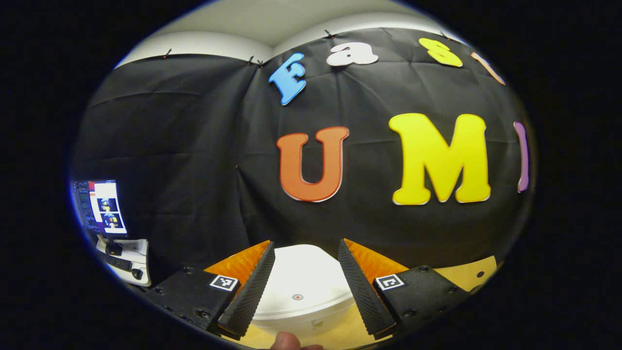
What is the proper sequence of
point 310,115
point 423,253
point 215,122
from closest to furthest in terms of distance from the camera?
point 423,253 < point 310,115 < point 215,122

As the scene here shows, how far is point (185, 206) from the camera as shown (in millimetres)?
578

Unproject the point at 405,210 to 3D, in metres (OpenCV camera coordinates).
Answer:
(0.275, 0.101, 0.377)

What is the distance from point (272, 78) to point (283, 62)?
0.14 m

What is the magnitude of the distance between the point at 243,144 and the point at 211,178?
9.89 inches

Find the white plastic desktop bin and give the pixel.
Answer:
(303, 287)

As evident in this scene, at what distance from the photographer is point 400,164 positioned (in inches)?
15.23

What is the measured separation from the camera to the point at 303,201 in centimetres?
56.5

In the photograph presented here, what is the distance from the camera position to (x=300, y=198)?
0.57 meters

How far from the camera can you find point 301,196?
0.57 m

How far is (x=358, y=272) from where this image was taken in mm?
82

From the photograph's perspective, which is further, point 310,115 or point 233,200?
point 233,200

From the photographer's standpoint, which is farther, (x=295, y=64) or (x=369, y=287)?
(x=295, y=64)

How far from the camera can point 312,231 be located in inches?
21.76

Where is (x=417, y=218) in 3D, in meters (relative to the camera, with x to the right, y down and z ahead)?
(0.310, 0.126, 0.355)

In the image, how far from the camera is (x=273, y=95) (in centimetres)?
67.7

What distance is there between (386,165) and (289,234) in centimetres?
49.5

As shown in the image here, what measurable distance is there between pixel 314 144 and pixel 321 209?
0.27 meters
